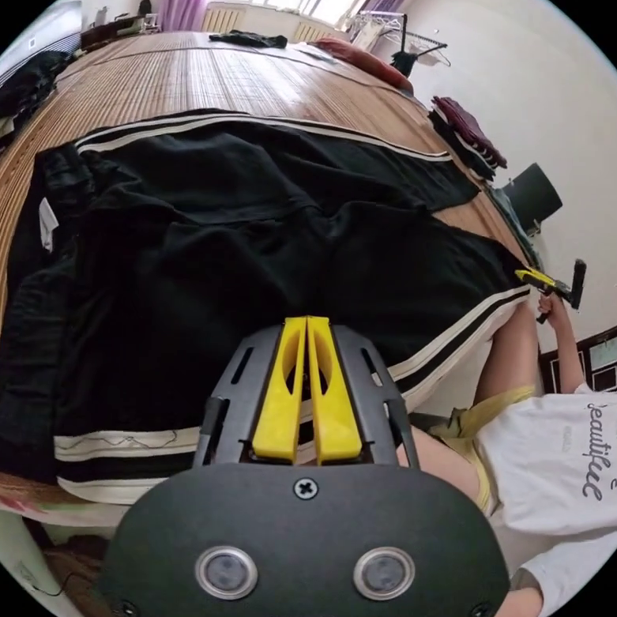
Operator: please estimate depth for the point at (118, 242)
[inches]
Robot: approx. 6.7 inches
Operator: Looking at this photo, what's the depth of the point at (354, 224)? [inches]
Robot: approx. 12.4 inches
Operator: Now find how far the point at (344, 480) is from the point at (486, 250). [inches]
Robot: approx. 31.8 inches
